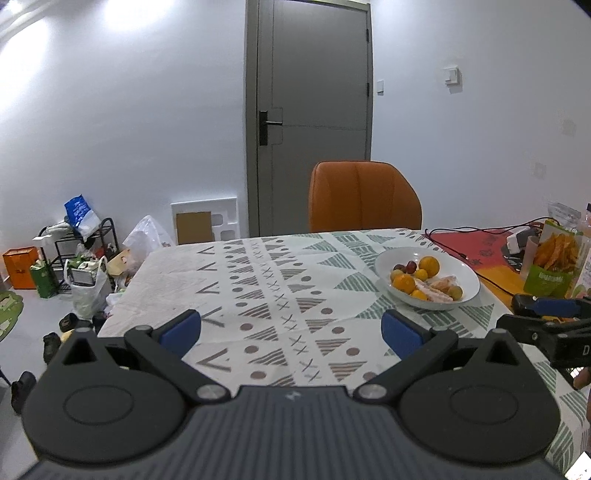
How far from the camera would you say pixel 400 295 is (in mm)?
407

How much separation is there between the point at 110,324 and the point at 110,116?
5.550ft

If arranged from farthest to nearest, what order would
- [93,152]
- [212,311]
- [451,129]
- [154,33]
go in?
1. [93,152]
2. [154,33]
3. [451,129]
4. [212,311]

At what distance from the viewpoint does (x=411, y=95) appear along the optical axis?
127.7cm

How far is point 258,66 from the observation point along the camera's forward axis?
147.9 cm

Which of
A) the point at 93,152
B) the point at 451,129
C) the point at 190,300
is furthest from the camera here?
the point at 93,152

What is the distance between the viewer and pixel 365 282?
0.48 meters

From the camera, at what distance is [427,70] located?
1083 mm

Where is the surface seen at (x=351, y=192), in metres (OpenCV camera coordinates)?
(0.210, -0.194, 0.960)

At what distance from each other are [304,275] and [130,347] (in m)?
0.43

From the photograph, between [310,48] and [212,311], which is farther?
[310,48]

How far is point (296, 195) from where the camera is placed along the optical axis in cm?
187.3

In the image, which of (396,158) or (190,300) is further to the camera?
(396,158)

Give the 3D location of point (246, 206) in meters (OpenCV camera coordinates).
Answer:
(-0.312, -0.268, 1.827)

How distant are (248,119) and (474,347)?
5.862 feet

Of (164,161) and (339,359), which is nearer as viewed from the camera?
(339,359)

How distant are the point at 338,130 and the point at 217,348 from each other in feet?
5.75

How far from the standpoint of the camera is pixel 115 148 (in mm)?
1467

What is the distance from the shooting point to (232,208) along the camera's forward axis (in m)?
1.80

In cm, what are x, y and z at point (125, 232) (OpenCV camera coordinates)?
(-119.4, -9.8, 169.4)

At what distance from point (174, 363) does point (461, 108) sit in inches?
53.17

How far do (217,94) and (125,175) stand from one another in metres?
0.81

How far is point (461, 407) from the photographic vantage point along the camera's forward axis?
0.05m
